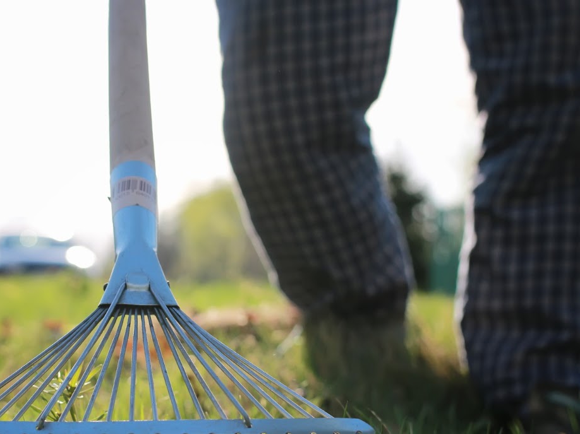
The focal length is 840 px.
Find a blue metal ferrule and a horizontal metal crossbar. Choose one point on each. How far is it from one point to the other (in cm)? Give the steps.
Blue metal ferrule: at (135, 238), depth ≈ 63.3 cm
Horizontal metal crossbar: at (141, 433), depth ≈ 49.3 cm
Gap in the image plane ≈ 12.8 cm
Depth gap = 63.3 − 49.3 = 14.0 cm
Total distance = √(gap in the image plane² + depth gap²) = √(12.8² + 14.0²) = 19.0 cm
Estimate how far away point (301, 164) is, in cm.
81.0
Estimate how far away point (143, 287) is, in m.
0.602
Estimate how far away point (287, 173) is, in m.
0.816
